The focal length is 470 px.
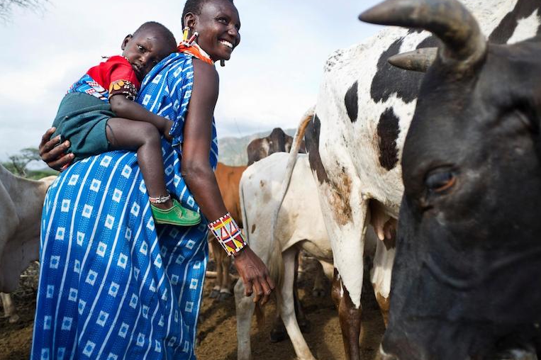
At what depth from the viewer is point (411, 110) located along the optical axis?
2.48 metres

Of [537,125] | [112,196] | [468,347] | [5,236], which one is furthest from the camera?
[5,236]

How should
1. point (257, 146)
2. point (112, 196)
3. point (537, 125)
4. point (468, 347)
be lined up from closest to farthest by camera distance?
1. point (537, 125)
2. point (468, 347)
3. point (112, 196)
4. point (257, 146)

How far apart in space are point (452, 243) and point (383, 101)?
64.4 inches

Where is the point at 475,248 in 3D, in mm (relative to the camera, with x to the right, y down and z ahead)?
(502, 167, 1144)

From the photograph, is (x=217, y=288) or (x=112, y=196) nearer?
(x=112, y=196)

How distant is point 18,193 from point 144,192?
3743mm

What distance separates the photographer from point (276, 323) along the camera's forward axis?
5.03m

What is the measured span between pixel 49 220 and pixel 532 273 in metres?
1.83

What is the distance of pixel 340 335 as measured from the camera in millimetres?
4987

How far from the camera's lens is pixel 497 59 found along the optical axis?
1.08 meters

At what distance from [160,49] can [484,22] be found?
1717 mm

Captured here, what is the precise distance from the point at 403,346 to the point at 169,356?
1.24m

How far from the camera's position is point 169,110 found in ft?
7.09

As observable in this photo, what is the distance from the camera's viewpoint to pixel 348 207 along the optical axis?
3.32m

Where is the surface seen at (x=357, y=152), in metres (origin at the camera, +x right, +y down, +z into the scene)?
(0.57, -0.18, 3.06)

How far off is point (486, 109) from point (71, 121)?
1.80 metres

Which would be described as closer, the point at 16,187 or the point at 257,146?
the point at 16,187

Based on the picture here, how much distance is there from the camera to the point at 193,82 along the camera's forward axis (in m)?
2.13

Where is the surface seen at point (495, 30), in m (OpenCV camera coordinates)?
(1.06, -0.70, 2.14)

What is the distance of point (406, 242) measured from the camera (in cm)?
133

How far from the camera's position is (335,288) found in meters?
3.84

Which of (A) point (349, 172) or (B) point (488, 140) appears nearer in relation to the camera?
(B) point (488, 140)
